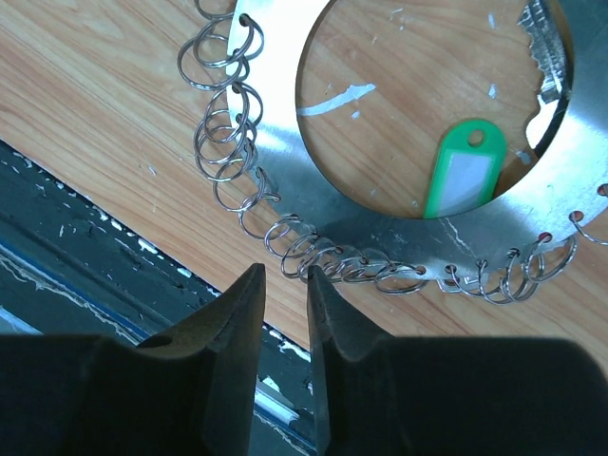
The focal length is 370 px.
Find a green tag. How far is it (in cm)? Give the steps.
Pixel: (471, 157)
Opposite edges: (457, 213), (481, 120)
Span in the image = √((481 − 457)² + (213 − 120)²) = 96 px
Real span ≈ 3.5 cm
Distance = focal length × real span ÷ span in the image = 370 × 3.5 ÷ 96 = 13.5 cm
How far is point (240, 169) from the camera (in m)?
0.16
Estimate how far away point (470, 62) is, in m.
0.12
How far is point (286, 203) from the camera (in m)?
0.16
